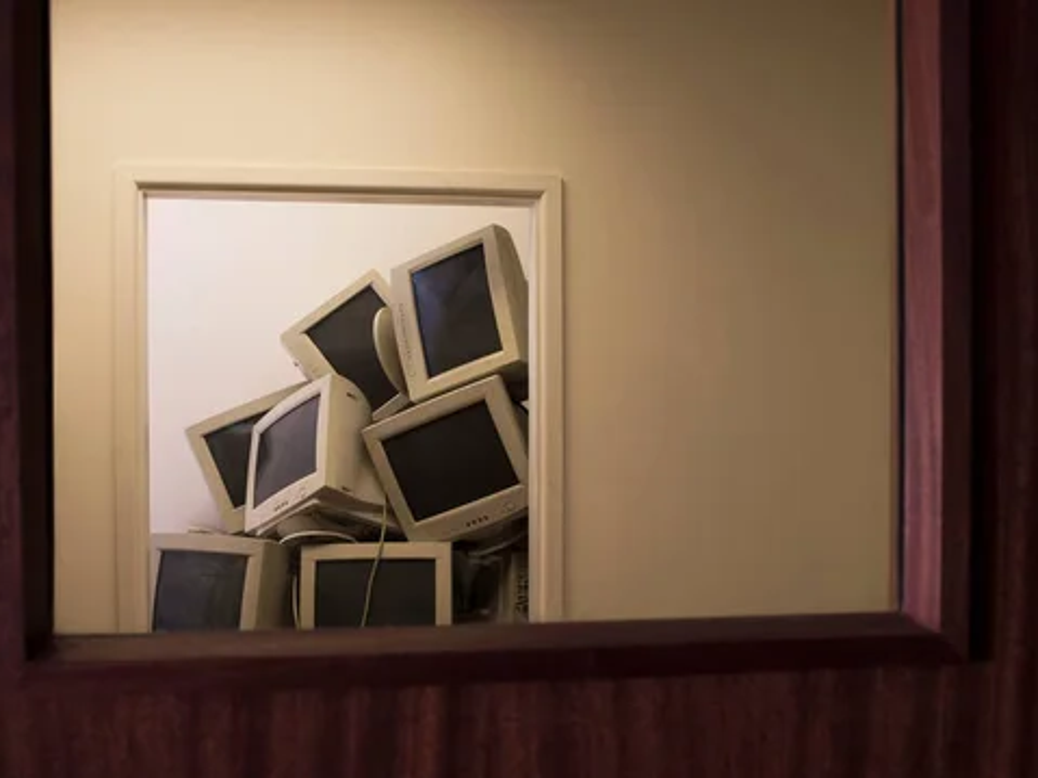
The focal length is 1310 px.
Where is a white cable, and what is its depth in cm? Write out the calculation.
Pixel: (375, 568)
Edges: (362, 627), (386, 506)
Size in pixels = √((386 − 362)² + (627 − 506)²) = 123 px
Physical size ≈ 30.4 cm
Distance = focal length × physical size / size in pixels = 1310 × 30.4 / 123 = 323.8 cm
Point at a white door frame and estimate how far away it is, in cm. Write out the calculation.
Pixel: (334, 189)
Edges: (118, 332), (560, 341)
Size in pixels = √((560 − 118)² + (341 − 332)²) = 442 px
Physical size ≈ 100.2 cm
Distance = focal length × physical size / size in pixels = 1310 × 100.2 / 442 = 297.0 cm
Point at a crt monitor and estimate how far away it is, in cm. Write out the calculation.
Pixel: (462, 313)
Edges: (421, 402), (497, 226)
Size in pixels = √((497 − 421)² + (402 − 226)²) = 192 px
Physical size ≈ 48.1 cm
Distance = focal length × physical size / size in pixels = 1310 × 48.1 / 192 = 328.2 cm
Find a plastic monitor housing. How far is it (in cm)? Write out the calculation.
Pixel: (501, 304)
Edges: (414, 402), (510, 237)
Size in pixels = √((510 − 414)² + (402 − 237)²) = 191 px
Physical size ≈ 47.3 cm
Distance = focal length × physical size / size in pixels = 1310 × 47.3 / 191 = 324.4 cm
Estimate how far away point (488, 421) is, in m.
3.23
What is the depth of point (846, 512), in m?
3.11
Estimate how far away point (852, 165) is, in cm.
305.9
